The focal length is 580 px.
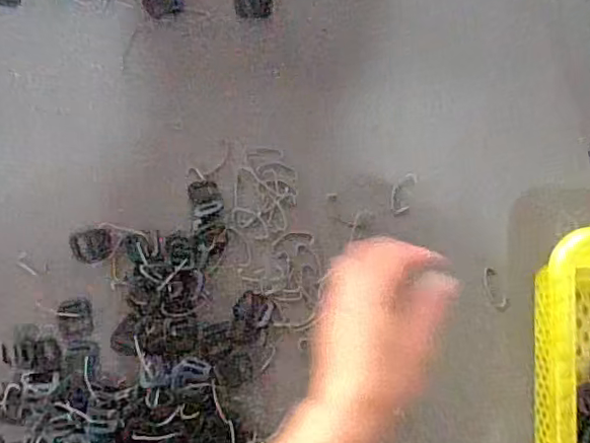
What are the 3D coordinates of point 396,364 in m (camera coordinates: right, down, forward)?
(0.060, 0.085, 0.347)

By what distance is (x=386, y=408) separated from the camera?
13.20 inches

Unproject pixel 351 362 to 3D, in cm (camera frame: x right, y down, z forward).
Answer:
(3.3, 8.3, 34.5)

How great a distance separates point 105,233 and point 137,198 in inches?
1.58

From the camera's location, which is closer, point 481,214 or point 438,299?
point 438,299

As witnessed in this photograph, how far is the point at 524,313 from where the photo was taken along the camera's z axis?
516 mm

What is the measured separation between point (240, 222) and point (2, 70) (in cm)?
25.1

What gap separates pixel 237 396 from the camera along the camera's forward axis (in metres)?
0.488

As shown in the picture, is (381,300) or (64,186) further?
(64,186)

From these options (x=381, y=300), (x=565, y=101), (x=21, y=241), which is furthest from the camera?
(x=565, y=101)

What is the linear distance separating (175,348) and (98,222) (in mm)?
126

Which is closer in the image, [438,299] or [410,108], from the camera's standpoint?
[438,299]

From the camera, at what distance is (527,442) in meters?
0.503

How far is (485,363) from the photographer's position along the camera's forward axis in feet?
1.688

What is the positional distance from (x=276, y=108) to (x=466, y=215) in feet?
0.652

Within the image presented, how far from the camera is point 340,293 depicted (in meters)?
0.373

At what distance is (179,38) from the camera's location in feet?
1.717

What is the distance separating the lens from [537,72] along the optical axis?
0.556 metres

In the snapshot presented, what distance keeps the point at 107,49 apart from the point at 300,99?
180 mm

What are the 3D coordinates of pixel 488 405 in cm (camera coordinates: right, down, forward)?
(16.8, 16.0, 51.1)

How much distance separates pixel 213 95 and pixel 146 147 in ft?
0.248

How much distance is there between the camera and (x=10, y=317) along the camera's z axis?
0.480 m

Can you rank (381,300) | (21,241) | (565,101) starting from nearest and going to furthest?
(381,300) → (21,241) → (565,101)
